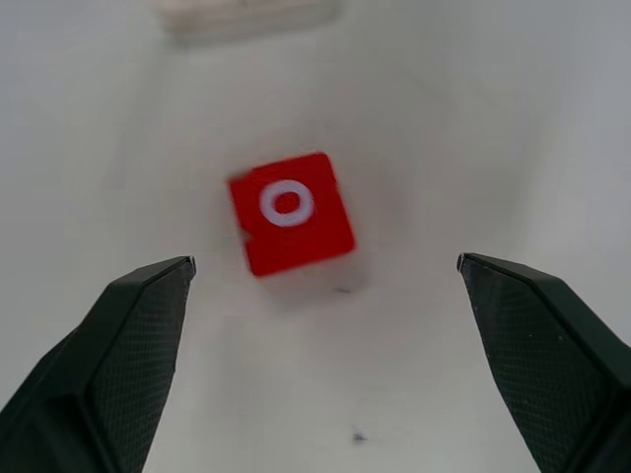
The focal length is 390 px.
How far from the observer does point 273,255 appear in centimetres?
12.5

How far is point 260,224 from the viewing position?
127 mm

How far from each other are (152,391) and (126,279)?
0.023 meters

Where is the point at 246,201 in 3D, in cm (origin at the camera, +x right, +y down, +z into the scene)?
(-2.1, -1.2, 12.9)

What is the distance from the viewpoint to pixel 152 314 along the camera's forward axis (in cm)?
7.6

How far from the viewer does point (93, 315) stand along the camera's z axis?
67 millimetres

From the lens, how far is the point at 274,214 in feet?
0.416

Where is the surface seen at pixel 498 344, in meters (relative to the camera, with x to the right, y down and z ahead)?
(0.042, 0.024, 0.085)

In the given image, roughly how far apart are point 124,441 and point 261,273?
6.6cm

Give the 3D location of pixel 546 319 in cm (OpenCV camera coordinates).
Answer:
(4.2, 1.5, 6.8)

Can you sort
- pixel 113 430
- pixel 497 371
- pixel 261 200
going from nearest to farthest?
pixel 113 430
pixel 497 371
pixel 261 200

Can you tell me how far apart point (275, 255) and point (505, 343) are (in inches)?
2.75

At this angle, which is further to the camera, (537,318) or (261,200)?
(261,200)

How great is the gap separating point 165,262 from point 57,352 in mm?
39

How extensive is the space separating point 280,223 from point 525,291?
74mm

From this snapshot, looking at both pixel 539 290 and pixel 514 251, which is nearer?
pixel 539 290

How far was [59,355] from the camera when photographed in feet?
0.200

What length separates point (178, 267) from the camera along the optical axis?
95 mm

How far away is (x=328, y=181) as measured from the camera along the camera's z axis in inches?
5.16

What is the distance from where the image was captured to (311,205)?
5.04 inches

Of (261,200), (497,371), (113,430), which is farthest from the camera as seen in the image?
(261,200)

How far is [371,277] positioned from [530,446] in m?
0.071
